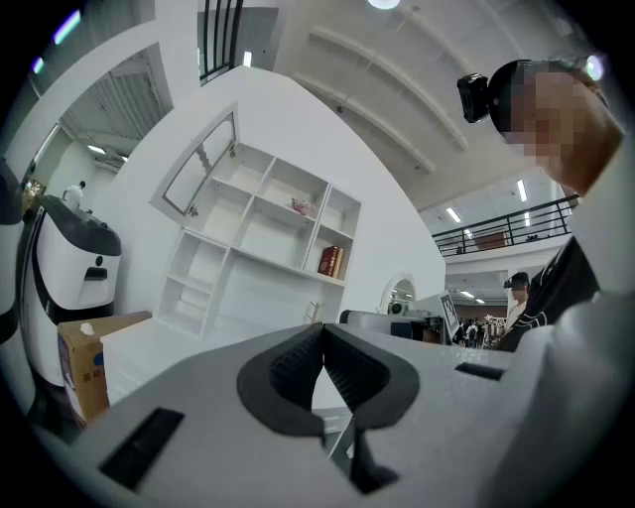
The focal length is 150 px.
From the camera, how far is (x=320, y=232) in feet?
3.31

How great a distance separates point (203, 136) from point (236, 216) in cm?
54.9

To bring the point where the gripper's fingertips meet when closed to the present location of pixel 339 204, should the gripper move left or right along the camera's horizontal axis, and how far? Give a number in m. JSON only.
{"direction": "right", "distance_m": 0.143}

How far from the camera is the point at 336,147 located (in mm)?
1393

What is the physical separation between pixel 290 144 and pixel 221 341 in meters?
1.65

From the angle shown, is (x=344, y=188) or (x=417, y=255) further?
(x=417, y=255)

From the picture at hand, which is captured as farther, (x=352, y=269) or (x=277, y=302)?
(x=352, y=269)

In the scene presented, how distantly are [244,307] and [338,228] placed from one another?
0.91 m

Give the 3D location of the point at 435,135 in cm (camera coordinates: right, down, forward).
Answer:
(343.0, -348.0, 313.6)

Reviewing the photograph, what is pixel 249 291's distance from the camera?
897 millimetres

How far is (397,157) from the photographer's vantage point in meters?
4.07

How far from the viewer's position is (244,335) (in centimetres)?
83.3

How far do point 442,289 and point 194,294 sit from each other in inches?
108.92

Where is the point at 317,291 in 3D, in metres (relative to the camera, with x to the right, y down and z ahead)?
(-0.020, 0.296, 1.077)

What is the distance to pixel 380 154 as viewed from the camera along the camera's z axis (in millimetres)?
3824

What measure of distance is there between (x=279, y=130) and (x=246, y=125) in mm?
309

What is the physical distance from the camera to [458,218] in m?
4.08

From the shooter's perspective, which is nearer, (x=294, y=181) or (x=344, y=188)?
(x=294, y=181)

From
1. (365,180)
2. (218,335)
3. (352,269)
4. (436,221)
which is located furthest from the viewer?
(436,221)

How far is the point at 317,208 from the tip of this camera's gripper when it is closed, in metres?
0.93

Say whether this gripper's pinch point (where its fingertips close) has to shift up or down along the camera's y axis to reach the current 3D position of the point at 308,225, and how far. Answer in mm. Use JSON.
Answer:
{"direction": "up", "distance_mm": 223}

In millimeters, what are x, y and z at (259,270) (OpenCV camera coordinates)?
(-405, 128, 943)

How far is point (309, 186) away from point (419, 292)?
1.66 meters

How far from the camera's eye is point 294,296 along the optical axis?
1005 mm

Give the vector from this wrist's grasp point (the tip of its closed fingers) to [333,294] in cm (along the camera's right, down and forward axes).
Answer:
(8.0, 23.3, 85.7)

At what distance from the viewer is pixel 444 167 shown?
3.90 metres

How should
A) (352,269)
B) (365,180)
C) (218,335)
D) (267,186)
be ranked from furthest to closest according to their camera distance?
(365,180), (352,269), (267,186), (218,335)
